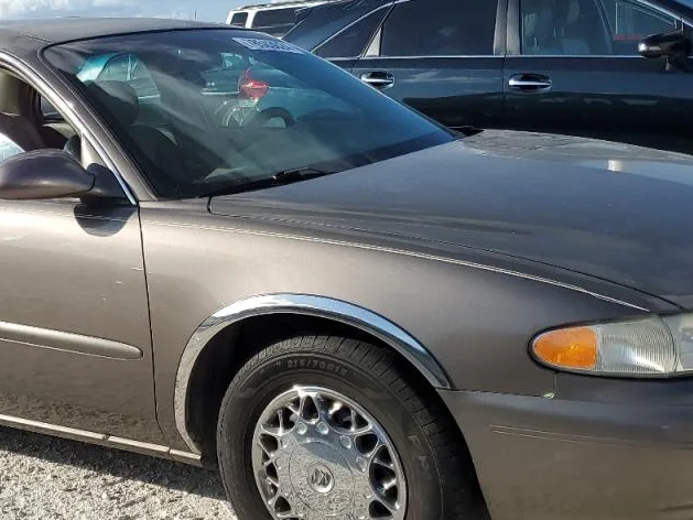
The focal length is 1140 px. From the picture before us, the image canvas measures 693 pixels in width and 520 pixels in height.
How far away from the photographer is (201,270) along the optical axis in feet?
9.69

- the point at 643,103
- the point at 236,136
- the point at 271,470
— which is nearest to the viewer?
the point at 271,470

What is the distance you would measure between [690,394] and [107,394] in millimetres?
1575

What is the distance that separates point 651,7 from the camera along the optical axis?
21.0ft

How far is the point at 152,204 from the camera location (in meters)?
3.11

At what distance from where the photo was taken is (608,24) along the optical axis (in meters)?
6.51

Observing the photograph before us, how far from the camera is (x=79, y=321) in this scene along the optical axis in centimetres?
316

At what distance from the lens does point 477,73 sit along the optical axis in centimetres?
675

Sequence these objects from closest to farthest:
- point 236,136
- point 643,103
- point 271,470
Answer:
point 271,470 → point 236,136 → point 643,103

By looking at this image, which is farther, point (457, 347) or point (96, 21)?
point (96, 21)

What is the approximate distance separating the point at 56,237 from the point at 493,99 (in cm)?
397

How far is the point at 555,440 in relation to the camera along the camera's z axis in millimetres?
2550

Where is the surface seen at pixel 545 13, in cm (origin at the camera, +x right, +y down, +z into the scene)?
(115, -143, 669)

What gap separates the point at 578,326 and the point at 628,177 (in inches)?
36.2

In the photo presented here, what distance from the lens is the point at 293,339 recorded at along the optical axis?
2.80 meters

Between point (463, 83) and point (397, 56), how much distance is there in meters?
0.49

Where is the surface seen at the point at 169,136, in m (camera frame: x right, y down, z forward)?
(-0.53, -0.37, 3.36)

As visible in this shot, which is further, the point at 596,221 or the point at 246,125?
the point at 246,125

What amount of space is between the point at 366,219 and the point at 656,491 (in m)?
0.94

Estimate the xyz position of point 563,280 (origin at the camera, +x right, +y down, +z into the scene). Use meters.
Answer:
(0.48, 0.04, 2.58)

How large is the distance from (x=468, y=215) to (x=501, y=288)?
0.35m

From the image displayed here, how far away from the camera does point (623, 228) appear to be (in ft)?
9.33

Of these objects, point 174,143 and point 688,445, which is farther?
point 174,143
